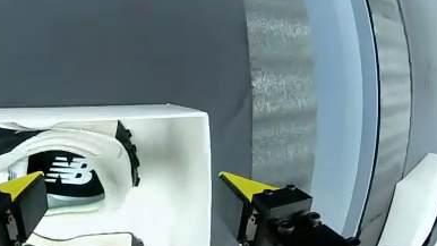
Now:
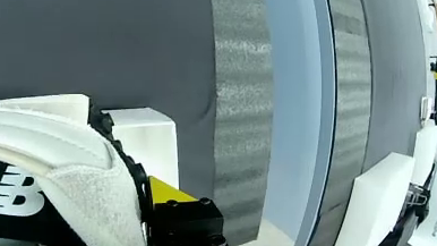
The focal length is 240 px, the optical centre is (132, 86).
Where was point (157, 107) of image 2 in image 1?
[179, 101]
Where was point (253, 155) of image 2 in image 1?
[295, 163]
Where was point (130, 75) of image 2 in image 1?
[144, 61]
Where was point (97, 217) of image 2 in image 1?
moved
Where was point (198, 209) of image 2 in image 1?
on the gripper
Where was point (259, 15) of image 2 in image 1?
out of view
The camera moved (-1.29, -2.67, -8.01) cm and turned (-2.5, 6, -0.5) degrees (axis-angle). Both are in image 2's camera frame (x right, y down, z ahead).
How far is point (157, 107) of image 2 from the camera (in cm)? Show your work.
Match in image 1: (179, 101)
Lens distortion: small
Corrected for the turn = (179, 101) rotated by (2.5, -6, 0.5) degrees = (153, 91)
Disparity in y = 91 - 107 = -16 px
Pixels from centre = 91 - 86 = 5 px
Depth = (focal length · move down - pixels from centre · move ahead) / disparity = (240 · (-2.67) - 5 · (-8.01)) / (-16) = (-640.8 - (-40.05)) / (-16) = -600.75 / (-16) = 37.5 cm
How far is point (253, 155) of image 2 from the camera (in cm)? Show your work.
Match in image 1: (295, 163)
Lens distortion: too large to triangulate
Estimated depth ≈ 40.0 cm
